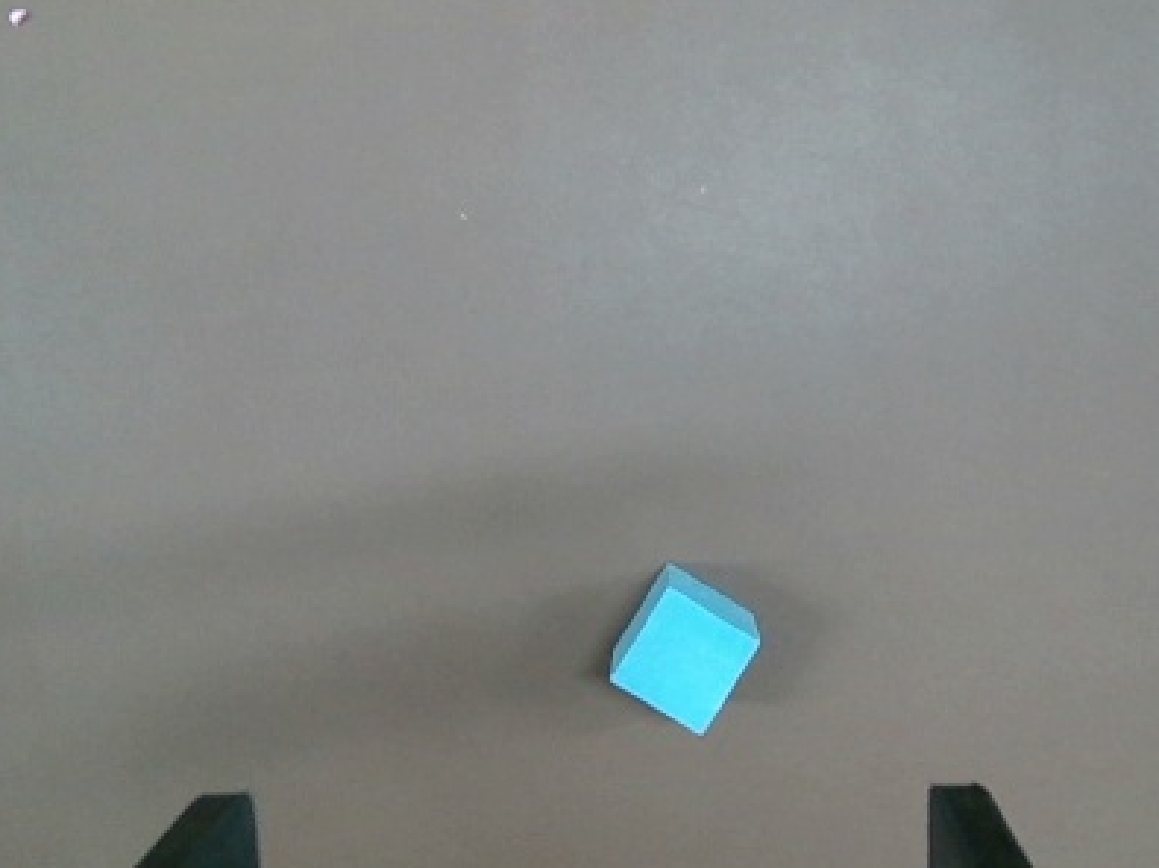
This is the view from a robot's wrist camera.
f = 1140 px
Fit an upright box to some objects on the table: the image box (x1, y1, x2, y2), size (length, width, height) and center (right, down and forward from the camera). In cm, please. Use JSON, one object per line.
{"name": "light blue cube", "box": [610, 566, 760, 733], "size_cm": [6.7, 6.4, 5.7], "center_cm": [5.7, 11.4, 63.7]}

